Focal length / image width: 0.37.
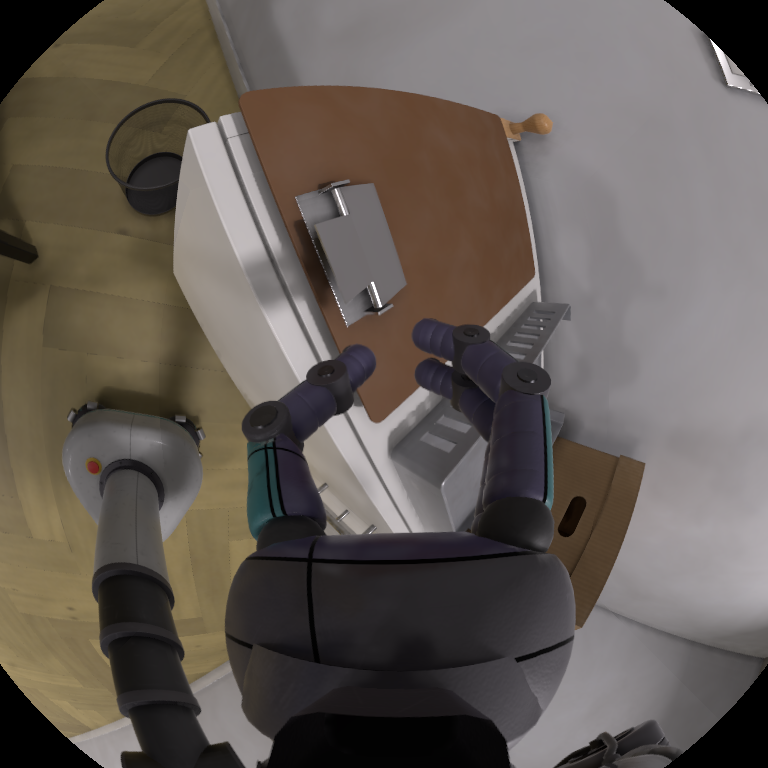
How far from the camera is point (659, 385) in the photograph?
1.094ft

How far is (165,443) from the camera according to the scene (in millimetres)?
543

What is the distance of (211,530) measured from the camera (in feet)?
2.949

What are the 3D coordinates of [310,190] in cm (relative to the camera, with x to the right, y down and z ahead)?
(-3.9, -10.3, 12.5)

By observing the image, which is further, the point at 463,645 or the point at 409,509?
the point at 409,509

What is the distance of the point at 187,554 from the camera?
831 mm

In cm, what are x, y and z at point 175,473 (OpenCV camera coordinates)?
(-52.9, 22.7, 56.9)

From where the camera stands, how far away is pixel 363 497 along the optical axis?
0.274 meters

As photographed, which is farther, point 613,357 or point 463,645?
point 613,357

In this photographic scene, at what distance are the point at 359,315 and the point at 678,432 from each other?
0.606 meters

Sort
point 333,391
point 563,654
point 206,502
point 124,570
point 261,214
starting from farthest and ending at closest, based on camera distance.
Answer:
point 206,502 > point 124,570 > point 261,214 > point 333,391 > point 563,654

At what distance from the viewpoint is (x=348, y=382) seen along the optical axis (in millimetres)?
82

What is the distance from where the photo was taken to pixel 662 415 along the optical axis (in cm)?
34.8

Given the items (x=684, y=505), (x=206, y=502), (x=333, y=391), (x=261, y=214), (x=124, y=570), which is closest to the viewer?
(x=333, y=391)

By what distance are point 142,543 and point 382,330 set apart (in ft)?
1.744

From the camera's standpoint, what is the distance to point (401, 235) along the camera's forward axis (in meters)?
0.174

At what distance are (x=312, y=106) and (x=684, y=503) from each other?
2.906ft

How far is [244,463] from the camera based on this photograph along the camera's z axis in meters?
0.960

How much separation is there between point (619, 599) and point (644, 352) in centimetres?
120.2

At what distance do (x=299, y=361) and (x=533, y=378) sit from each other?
147 mm

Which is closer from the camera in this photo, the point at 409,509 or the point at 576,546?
the point at 409,509

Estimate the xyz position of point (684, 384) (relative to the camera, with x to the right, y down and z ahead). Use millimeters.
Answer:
(505, 1, 290)

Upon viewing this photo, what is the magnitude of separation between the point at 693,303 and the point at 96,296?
1314mm
